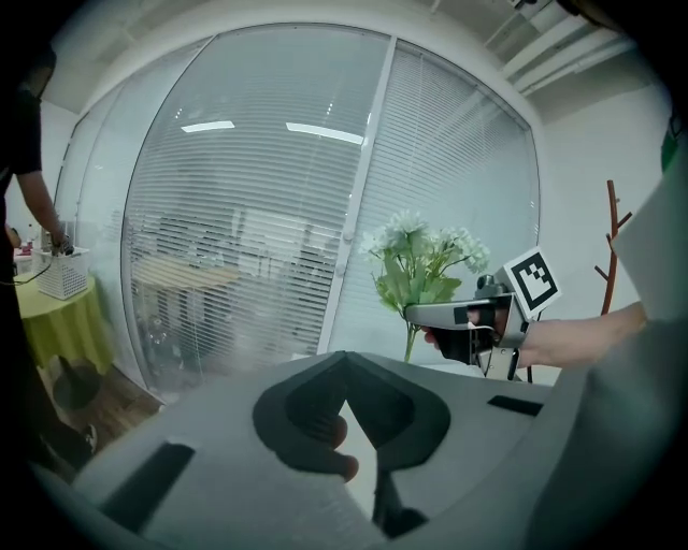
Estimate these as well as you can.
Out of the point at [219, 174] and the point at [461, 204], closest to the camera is the point at [219, 174].
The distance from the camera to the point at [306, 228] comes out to 49.8cm.
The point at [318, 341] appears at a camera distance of 54.8cm.
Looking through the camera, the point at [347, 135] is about 46.1cm away.
